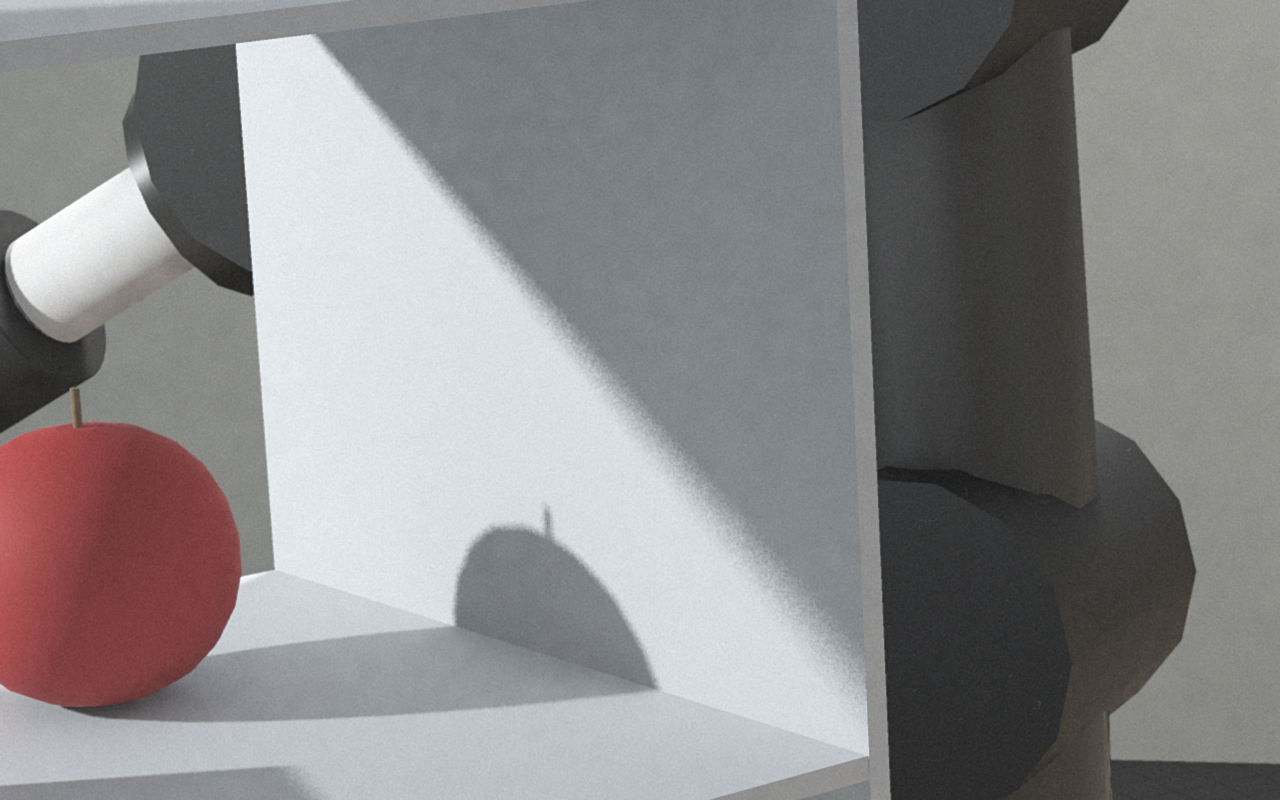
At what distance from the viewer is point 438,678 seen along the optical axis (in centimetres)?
99.4

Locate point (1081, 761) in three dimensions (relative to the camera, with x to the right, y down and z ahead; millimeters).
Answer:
(135, 110, 1161)

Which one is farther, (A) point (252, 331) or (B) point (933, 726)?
(A) point (252, 331)

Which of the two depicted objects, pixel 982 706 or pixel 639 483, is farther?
pixel 982 706

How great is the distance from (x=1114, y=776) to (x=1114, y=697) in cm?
305.0

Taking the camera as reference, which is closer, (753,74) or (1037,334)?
(753,74)

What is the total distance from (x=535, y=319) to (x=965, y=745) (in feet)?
0.728

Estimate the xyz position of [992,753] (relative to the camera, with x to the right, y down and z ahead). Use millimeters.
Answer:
(104, 104, 1124)

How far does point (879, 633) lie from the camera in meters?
0.903

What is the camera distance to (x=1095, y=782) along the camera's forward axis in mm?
1169

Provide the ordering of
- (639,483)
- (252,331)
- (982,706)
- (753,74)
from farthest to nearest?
1. (252,331)
2. (982,706)
3. (639,483)
4. (753,74)

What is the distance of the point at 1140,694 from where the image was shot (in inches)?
165.95

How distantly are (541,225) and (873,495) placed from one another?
13.5cm

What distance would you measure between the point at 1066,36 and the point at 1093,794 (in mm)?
232

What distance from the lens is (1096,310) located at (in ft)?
13.580

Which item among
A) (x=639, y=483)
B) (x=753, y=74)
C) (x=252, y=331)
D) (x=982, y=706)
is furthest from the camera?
(x=252, y=331)

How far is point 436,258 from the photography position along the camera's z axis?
3.360 ft

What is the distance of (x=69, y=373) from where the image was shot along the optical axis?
4.331 feet

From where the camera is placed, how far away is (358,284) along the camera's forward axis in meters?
1.059

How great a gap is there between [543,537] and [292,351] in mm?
127

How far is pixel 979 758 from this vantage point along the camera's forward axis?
112.6 cm

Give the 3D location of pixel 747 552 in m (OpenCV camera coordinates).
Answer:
(0.026, 0.037, 0.932)

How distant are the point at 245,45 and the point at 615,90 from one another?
179mm
